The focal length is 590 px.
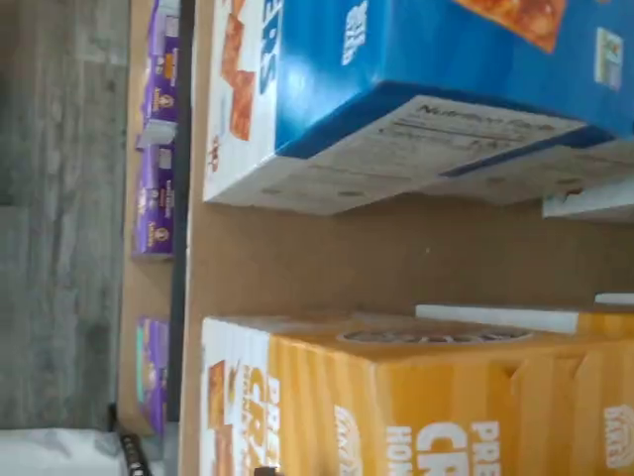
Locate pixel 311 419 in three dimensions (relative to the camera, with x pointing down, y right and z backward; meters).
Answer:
(0.045, -0.004, -0.158)

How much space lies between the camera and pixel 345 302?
0.35 m

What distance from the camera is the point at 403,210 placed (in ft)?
1.21

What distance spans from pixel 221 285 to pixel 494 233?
183 millimetres

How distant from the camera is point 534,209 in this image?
40.6 centimetres

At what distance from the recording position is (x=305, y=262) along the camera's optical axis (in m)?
0.34

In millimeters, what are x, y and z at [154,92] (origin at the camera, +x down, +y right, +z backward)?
(-200, -221, -773)

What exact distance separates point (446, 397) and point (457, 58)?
71 millimetres

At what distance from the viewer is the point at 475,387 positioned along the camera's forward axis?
126 millimetres

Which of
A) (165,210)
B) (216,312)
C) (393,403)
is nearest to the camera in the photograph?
(393,403)

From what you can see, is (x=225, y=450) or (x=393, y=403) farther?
(x=225, y=450)

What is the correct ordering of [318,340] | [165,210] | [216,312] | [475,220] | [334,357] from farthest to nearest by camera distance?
[165,210] → [475,220] → [216,312] → [318,340] → [334,357]

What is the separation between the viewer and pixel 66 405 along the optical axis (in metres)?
0.97

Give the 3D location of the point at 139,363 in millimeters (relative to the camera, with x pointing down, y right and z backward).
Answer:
(171, -278, -896)

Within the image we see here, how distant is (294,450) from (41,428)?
3.039ft

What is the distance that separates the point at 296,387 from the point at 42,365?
918 millimetres

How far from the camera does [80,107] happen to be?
1004mm

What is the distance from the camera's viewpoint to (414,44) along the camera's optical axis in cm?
12.6

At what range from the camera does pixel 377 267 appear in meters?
0.36

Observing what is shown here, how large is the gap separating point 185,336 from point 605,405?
0.23 metres

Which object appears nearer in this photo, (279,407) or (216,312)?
(279,407)

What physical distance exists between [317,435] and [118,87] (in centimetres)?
99.7
